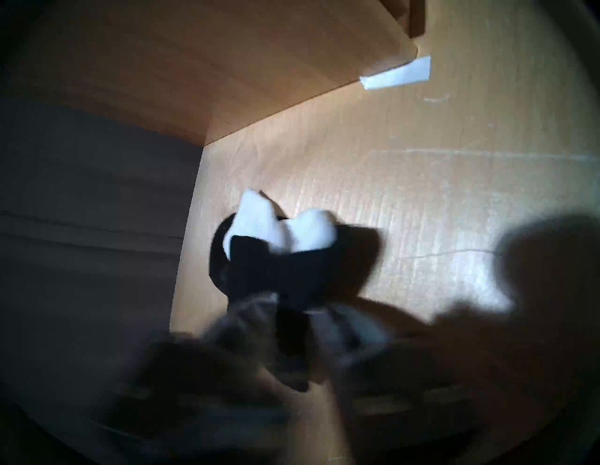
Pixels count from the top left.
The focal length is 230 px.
Q1. Find the difference in distance from the camera, the surface at [175, 250] versus the white tape strip at [398, 73]. [m] A rough figure will do.
A1. 0.77 m

Q2. What's the camera's distance to the surface at [259, 11], in m? A rough figure will do.
A2. 0.09 m

Q3. Along the viewing direction, how far away is the surface at [448, 262], in m? A rough figure will do.
A3. 0.08 m

